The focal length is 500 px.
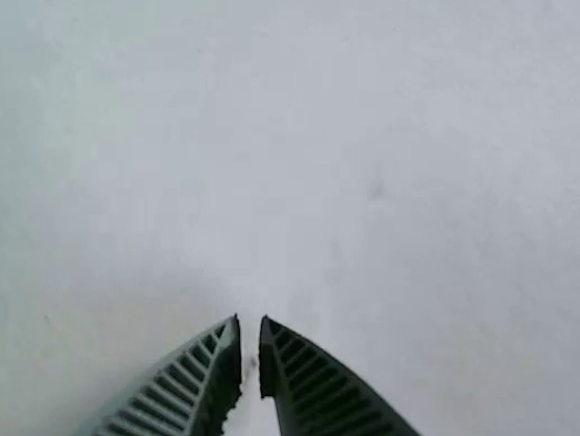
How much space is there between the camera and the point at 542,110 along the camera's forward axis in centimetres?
20.6

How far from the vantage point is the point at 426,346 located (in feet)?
0.531

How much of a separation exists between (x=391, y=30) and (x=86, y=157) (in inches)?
5.21

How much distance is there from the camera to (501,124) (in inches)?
7.90

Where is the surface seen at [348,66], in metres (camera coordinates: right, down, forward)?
(0.023, -0.060, 0.203)

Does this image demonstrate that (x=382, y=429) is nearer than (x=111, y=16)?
Yes

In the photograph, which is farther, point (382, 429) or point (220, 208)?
point (220, 208)

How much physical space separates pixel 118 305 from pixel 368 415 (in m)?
0.092

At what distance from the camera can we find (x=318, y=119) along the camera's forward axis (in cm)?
19.1

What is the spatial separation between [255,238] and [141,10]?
0.347 ft

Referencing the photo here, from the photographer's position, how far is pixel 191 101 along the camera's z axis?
0.613 ft

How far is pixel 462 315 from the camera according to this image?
0.549 ft

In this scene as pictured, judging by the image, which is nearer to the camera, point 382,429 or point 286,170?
point 382,429

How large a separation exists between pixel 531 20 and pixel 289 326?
172 millimetres

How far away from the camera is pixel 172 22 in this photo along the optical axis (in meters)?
0.200

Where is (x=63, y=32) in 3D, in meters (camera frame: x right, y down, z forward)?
(-0.086, -0.071, 0.192)

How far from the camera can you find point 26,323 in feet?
0.486

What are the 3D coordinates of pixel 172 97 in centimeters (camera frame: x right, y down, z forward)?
(-4.4, -4.5, 18.7)

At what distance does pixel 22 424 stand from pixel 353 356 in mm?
99

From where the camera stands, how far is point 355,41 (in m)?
0.208

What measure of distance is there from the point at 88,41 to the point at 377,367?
0.158 meters
